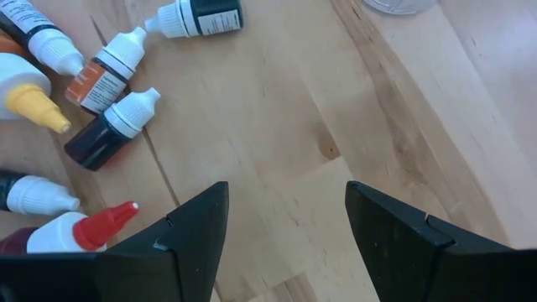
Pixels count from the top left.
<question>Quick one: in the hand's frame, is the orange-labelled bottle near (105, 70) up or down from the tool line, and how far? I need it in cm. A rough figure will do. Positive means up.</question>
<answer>5</answer>
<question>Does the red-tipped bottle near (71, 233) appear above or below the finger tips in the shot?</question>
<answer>below</answer>
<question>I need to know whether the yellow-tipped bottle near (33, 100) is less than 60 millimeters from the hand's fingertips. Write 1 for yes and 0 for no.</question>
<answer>0</answer>
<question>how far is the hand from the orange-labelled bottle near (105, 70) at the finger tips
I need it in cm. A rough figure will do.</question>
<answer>10</answer>
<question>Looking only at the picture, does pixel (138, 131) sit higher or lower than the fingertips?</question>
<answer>higher</answer>
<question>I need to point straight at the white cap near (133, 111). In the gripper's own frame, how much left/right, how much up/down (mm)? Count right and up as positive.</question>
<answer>-74, 28</answer>
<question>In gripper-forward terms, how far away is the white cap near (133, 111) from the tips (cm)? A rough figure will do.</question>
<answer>3</answer>
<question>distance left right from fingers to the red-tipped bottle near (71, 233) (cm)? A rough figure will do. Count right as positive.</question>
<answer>-9</answer>
